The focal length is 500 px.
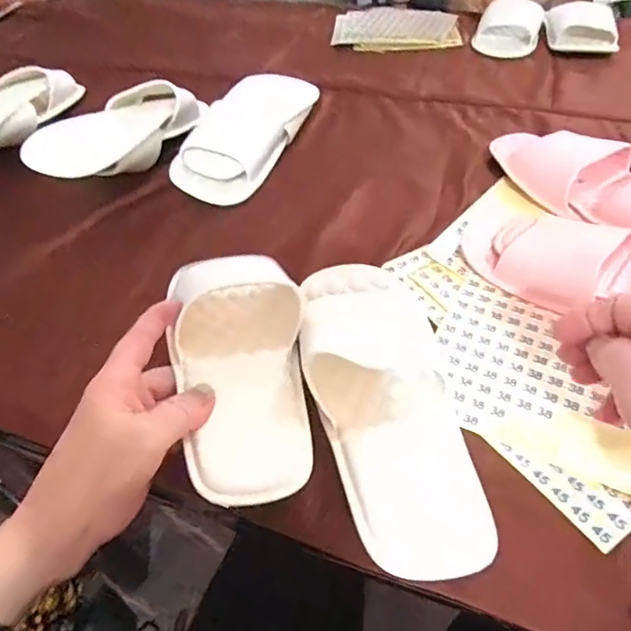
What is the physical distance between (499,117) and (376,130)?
0.158m

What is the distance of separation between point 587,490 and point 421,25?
841 mm

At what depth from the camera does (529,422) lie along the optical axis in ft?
1.107

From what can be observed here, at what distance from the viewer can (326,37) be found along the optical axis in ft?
2.847

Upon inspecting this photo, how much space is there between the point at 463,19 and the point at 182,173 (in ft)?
2.123

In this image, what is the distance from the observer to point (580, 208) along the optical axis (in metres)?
0.469

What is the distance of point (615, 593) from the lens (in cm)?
26.5

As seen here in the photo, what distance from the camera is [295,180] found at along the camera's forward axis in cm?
56.7

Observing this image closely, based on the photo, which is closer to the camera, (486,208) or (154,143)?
(486,208)

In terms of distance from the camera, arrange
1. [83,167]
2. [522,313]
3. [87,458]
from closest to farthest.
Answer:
[87,458] < [522,313] < [83,167]

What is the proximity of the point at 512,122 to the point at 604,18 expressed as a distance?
281mm

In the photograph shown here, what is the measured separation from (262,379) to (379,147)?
1.290ft

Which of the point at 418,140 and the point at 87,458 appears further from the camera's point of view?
the point at 418,140

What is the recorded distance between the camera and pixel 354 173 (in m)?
0.577

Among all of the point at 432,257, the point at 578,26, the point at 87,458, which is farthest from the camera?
the point at 578,26

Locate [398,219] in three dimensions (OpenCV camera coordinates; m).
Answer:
(0.085, -0.099, 0.509)

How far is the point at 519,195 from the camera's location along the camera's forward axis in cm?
50.0

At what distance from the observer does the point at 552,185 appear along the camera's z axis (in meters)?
0.480

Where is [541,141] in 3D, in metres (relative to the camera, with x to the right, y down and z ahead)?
(0.231, -0.178, 0.511)

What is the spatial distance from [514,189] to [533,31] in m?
0.448

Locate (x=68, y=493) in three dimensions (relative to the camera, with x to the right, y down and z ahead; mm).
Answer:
(-122, 88, 246)

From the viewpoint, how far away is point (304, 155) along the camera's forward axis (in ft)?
1.994

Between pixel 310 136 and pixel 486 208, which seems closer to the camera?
pixel 486 208
